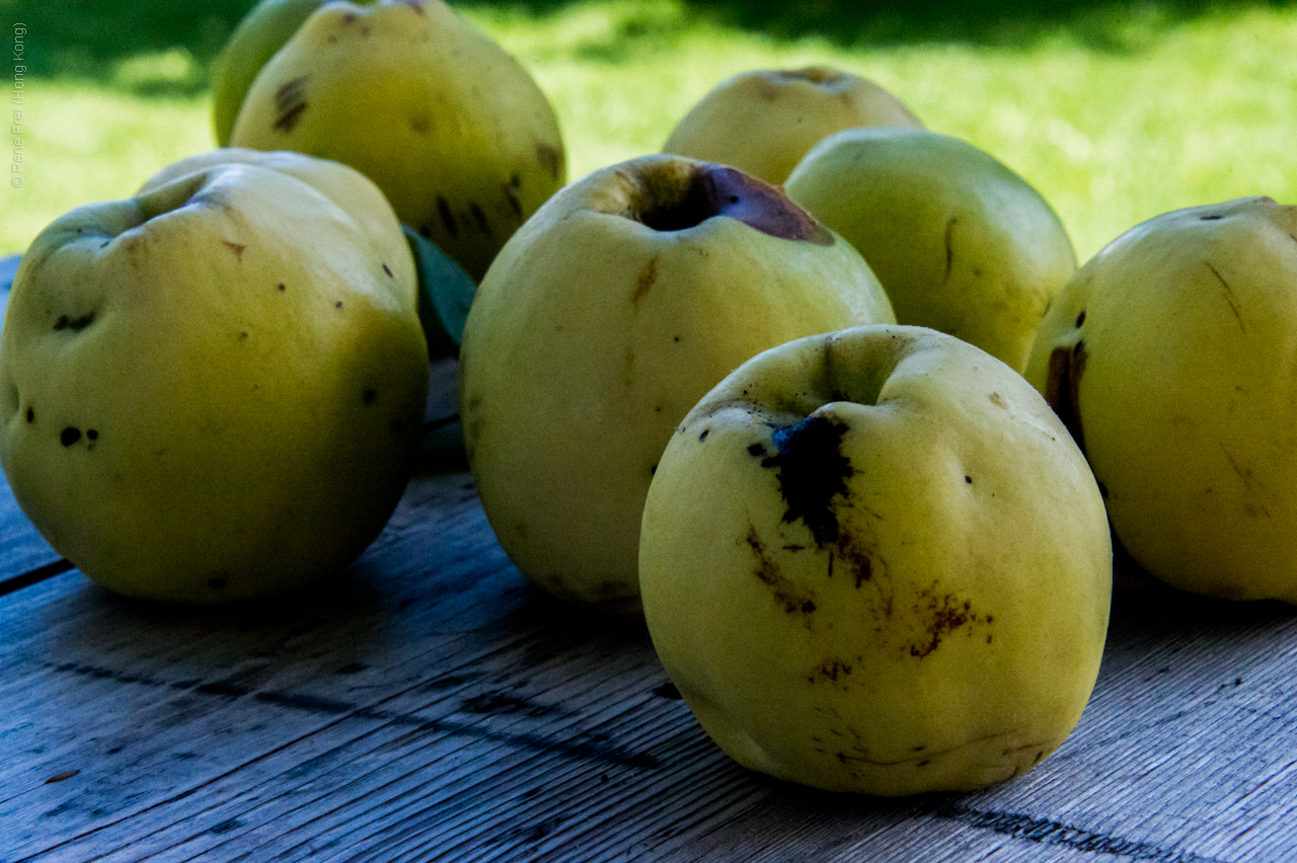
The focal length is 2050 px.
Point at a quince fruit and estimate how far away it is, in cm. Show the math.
Pixel: (876, 564)
Edge pixels: (702, 400), (1064, 738)
Apparent size = sqrt((1064 - 702)^2 + (738 - 400)^2) = 495 px
Actual size ≈ 8.1 cm
Depth = focal length * actual size / apparent size = 2050 * 8.1 / 495 = 33.5 cm
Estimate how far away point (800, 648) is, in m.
0.330
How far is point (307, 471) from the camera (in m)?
0.421
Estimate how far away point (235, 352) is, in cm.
41.0
